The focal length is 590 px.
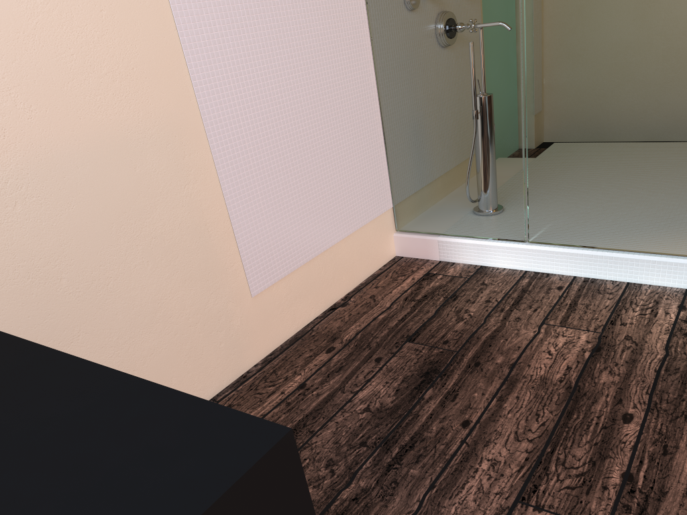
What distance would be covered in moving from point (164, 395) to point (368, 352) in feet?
5.10

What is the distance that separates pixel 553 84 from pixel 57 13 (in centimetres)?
172

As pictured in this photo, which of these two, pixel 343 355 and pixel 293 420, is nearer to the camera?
pixel 293 420

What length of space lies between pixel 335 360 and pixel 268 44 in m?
1.17

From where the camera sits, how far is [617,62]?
2135mm

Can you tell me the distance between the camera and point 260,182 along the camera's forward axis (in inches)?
84.9

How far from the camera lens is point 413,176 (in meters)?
2.82

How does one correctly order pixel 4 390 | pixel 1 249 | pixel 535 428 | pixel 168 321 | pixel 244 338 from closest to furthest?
pixel 4 390 → pixel 1 249 → pixel 535 428 → pixel 168 321 → pixel 244 338

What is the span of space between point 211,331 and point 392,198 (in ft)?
4.15

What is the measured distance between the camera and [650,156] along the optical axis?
2214 mm

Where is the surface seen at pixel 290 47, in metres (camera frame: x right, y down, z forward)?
(-0.20, -0.87, 2.20)

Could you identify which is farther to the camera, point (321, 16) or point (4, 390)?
point (321, 16)

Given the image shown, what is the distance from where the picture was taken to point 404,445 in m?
1.76

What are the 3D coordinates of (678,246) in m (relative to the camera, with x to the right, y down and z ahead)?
(1.30, -0.14, 2.31)

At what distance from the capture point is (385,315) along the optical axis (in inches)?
98.4

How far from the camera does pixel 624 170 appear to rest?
7.51ft

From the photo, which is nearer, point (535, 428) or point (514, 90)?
point (535, 428)

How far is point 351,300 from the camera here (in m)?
2.67

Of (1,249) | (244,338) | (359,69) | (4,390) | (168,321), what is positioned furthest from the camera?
(359,69)

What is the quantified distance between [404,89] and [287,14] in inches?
26.6

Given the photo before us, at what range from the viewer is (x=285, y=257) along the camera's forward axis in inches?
91.9

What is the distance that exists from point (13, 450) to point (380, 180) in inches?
91.5

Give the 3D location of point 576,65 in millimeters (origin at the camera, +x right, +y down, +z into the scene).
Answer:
(868, -804, 2214)
